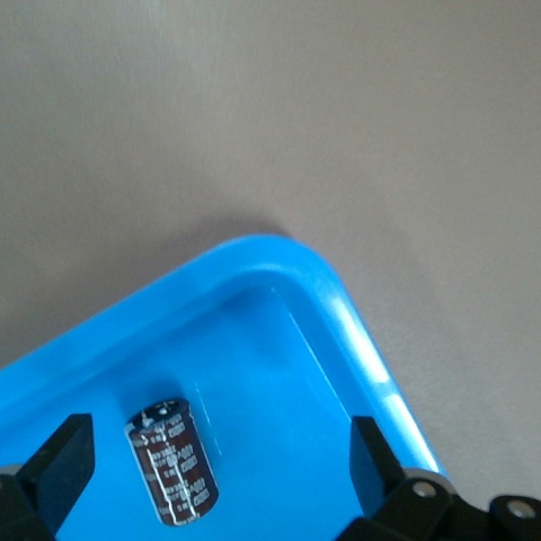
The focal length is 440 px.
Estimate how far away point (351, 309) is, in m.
0.17
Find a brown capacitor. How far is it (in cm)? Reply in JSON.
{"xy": [161, 433], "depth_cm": 18.0}
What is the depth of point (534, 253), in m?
0.21
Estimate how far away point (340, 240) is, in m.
0.20
